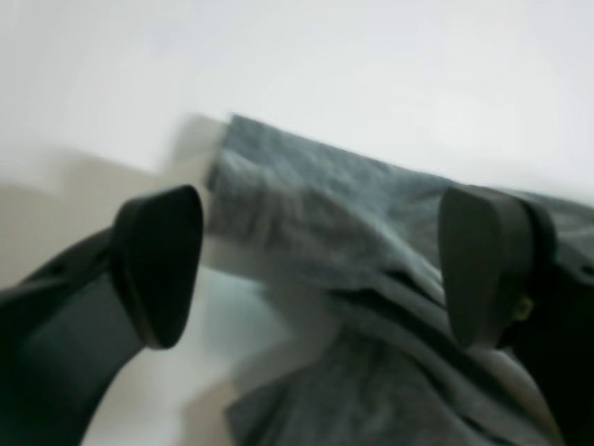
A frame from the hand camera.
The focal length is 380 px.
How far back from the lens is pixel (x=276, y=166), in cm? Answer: 17.3
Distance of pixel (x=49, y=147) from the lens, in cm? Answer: 16.2
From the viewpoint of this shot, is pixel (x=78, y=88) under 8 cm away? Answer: No.
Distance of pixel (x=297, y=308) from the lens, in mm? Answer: 163
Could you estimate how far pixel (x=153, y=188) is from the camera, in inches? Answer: 6.5
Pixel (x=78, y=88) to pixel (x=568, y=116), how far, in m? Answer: 0.291
